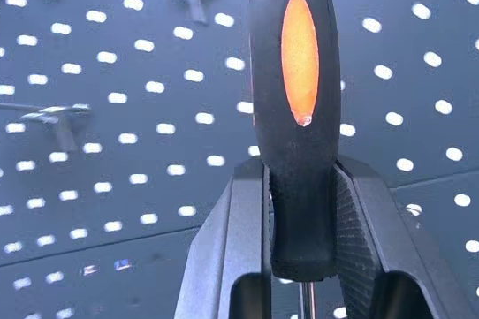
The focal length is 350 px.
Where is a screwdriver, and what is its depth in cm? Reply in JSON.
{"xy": [293, 39], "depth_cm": 8.2}
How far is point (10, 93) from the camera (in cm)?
19.9
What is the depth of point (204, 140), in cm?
18.8
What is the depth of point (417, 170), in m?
0.176
